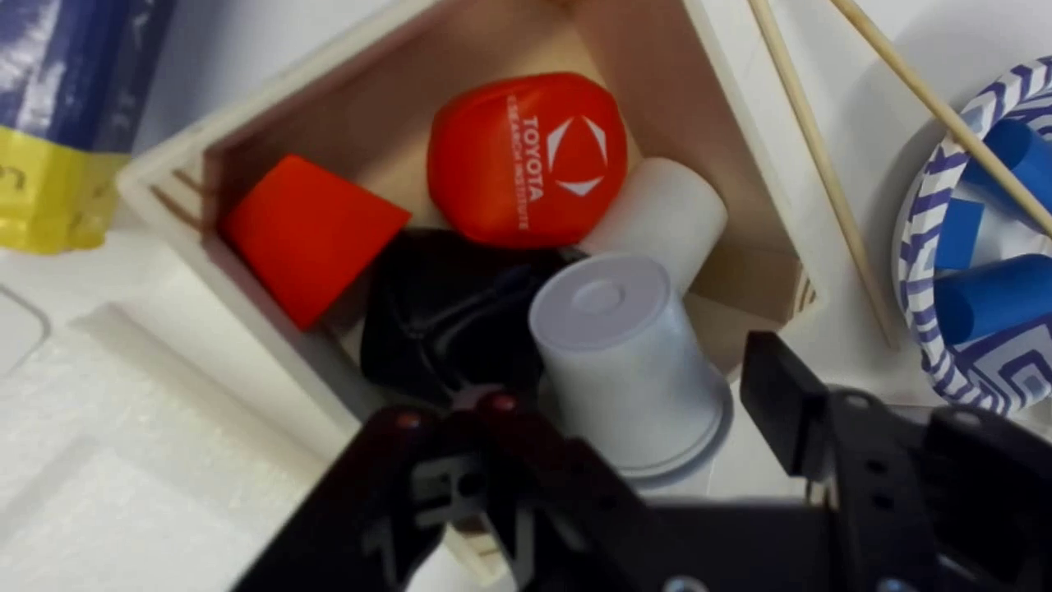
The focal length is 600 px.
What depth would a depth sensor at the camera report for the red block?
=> Around 14.7cm.
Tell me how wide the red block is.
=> My estimate is 3.2cm.
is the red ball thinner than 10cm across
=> yes
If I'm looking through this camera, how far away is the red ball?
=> The camera is 16.2cm from the red ball.
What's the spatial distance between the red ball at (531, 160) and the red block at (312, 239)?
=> Best guess: 6.0cm.
